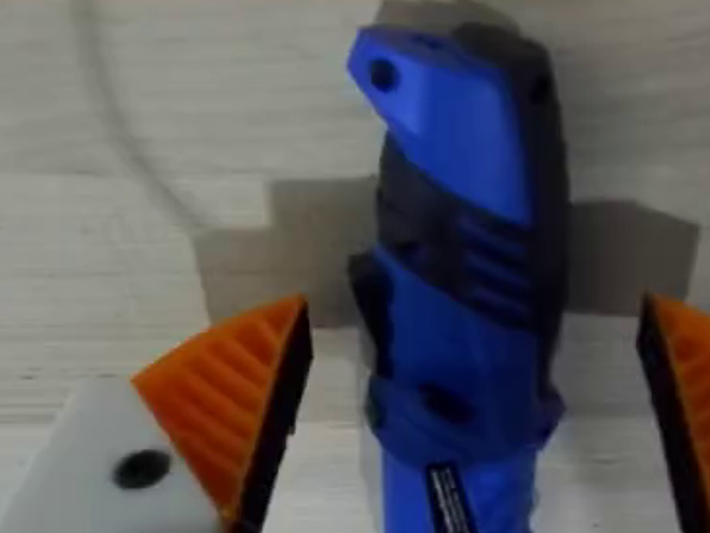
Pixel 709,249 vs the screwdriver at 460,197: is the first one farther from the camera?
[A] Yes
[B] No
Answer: A
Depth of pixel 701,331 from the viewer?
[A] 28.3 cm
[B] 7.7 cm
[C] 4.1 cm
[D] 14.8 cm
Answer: D
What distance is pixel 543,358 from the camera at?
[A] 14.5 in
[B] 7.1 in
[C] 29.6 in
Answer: B
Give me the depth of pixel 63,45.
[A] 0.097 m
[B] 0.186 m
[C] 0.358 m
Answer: B
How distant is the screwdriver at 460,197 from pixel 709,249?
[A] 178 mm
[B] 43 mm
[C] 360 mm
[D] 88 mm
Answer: D
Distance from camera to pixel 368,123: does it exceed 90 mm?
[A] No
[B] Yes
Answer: B
